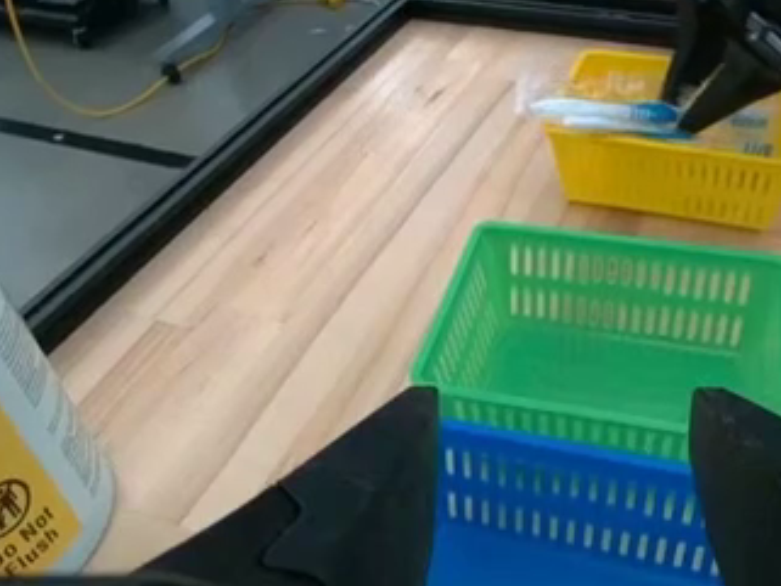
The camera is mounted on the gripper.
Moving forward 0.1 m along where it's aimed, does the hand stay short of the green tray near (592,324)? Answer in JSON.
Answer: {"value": true}
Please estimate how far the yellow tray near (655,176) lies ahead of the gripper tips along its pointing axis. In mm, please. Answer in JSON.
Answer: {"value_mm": 359}
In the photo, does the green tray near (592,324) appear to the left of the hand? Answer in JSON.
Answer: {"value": false}
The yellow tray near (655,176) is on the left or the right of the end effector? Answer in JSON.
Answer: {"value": "right"}
